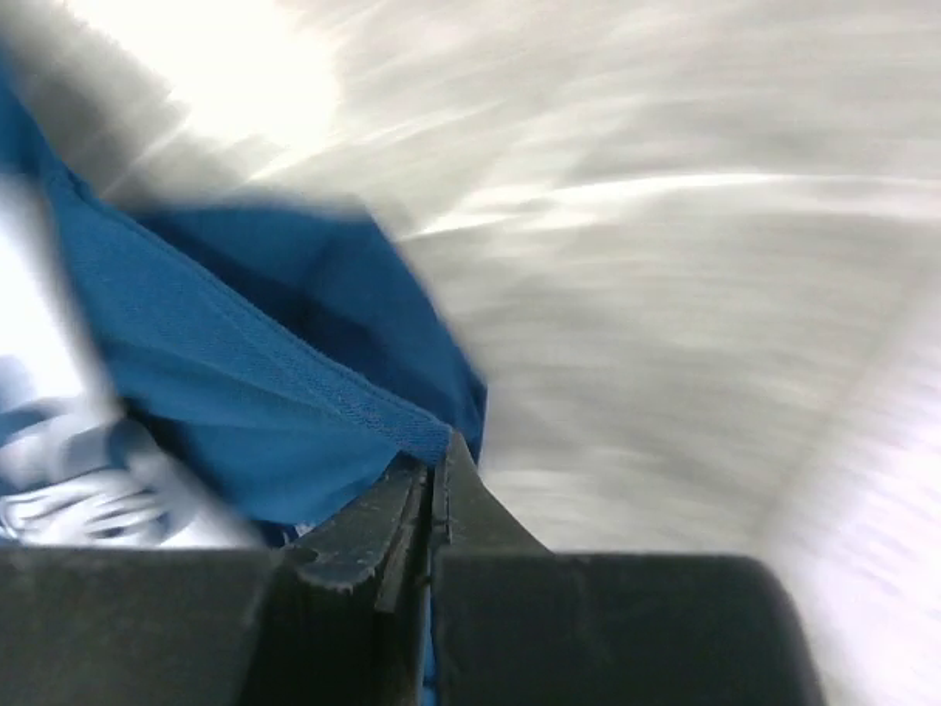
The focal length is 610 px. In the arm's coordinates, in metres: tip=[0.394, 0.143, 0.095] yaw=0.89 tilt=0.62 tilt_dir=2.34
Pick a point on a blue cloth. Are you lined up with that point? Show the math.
Blue cloth: pixel (251, 394)
Going straight down, the gripper lands at: (427, 367)
Error right in the picture ≈ -0.058 m
Error up in the picture ≈ -0.002 m
Picture right, in the arm's axes = (cos(yaw), sin(yaw)) = (cos(0.89), sin(0.89)) = (0.629, 0.777)
Picture up, in the arm's axes = (-sin(yaw), cos(yaw)) = (-0.777, 0.629)
Move = error right · picture right + error up · picture up = -0.058 · (0.629, 0.777) + (-0.002) · (-0.777, 0.629) = (-0.035, -0.046) m
New position = tip + move = (0.394, 0.143) + (-0.035, -0.046) = (0.359, 0.097) m
Length of the move = √((-0.035)² + (-0.046)²) = 0.058 m
Lined up (within 0.02 m)? 0.058 ≥ 0.02, so no
